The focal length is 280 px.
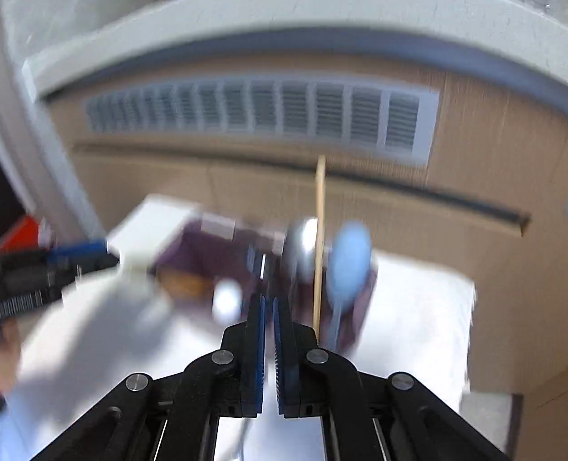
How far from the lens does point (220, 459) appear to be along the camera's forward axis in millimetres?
184

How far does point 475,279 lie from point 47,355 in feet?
1.976

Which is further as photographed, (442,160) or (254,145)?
(254,145)

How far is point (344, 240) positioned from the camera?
0.676 ft

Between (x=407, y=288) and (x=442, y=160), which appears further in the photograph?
(x=407, y=288)

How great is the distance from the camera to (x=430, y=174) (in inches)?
10.25

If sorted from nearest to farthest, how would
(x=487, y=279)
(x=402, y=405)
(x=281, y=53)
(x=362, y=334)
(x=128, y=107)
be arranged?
(x=402, y=405) < (x=281, y=53) < (x=362, y=334) < (x=487, y=279) < (x=128, y=107)

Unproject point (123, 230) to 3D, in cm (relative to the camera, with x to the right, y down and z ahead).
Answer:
(-28.0, -0.1, 42.6)

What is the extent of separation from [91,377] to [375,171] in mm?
408

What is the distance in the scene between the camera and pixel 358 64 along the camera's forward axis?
0.217 meters

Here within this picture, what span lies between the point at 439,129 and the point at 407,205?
0.100m

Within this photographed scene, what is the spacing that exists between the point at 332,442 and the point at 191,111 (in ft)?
1.207

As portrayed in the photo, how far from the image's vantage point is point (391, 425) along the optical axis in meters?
0.055

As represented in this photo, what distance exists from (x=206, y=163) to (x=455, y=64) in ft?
1.119

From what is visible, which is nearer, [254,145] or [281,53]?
[281,53]

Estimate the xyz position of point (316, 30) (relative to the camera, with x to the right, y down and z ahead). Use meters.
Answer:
(0.033, -0.186, 0.207)

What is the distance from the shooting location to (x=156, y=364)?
25.7 cm

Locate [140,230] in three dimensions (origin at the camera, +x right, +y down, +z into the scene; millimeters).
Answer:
(-240, 1, 419)

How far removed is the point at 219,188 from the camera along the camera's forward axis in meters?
0.403

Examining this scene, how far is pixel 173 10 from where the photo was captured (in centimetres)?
20.7

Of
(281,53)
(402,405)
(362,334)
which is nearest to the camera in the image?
(402,405)

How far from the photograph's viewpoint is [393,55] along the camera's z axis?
0.199 metres

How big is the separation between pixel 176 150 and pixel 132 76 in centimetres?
13.8
